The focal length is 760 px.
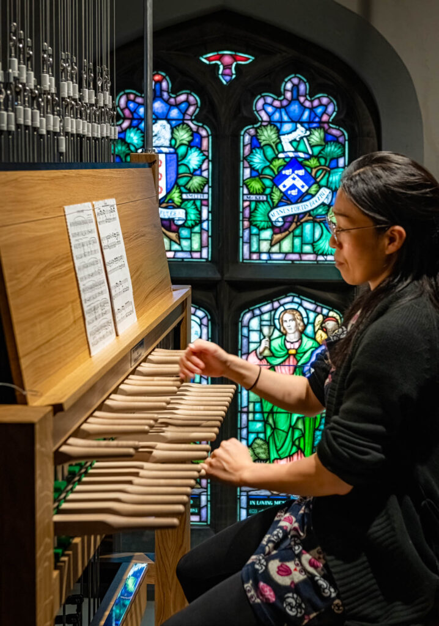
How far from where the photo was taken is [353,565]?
1.35 meters

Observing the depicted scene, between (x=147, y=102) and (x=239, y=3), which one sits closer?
(x=147, y=102)

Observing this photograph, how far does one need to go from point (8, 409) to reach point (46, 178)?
1.67 feet

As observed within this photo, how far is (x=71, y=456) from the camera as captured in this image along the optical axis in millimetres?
1171

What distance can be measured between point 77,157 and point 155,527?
117 cm

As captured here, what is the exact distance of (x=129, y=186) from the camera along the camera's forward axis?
6.97 ft

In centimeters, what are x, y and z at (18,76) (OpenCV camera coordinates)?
(-40, -47, 152)

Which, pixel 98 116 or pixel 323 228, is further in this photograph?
pixel 323 228

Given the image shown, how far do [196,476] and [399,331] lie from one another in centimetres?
44

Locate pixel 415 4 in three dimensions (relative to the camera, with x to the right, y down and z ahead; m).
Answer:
(1.00, -1.58, 3.90)

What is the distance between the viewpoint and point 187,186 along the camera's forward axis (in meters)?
4.22

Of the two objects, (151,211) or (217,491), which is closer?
(151,211)

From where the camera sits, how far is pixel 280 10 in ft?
12.8

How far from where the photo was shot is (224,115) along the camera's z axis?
13.7 feet

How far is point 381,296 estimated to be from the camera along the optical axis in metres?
1.44

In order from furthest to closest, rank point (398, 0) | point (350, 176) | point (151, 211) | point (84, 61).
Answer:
point (398, 0)
point (151, 211)
point (84, 61)
point (350, 176)

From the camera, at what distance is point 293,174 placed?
4.19m

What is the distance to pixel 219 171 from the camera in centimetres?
419

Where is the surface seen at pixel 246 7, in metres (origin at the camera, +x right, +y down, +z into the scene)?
(0.14, -1.57, 3.93)

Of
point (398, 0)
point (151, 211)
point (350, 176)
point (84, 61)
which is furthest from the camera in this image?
point (398, 0)

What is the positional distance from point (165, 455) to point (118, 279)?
1.77 ft

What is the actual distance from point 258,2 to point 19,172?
2997mm

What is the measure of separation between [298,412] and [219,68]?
2761mm
